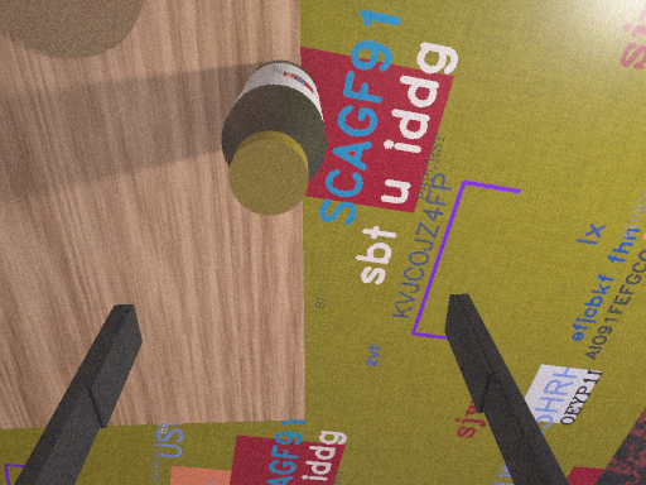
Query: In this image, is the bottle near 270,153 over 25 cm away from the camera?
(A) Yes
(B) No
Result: B
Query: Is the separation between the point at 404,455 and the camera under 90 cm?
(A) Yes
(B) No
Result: A
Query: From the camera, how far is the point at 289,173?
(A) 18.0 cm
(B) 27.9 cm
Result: A
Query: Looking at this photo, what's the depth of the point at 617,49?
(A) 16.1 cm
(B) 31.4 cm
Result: B
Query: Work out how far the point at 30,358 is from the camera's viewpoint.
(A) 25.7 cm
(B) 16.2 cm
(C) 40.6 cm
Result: C
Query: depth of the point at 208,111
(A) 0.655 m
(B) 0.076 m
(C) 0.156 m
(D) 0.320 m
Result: D
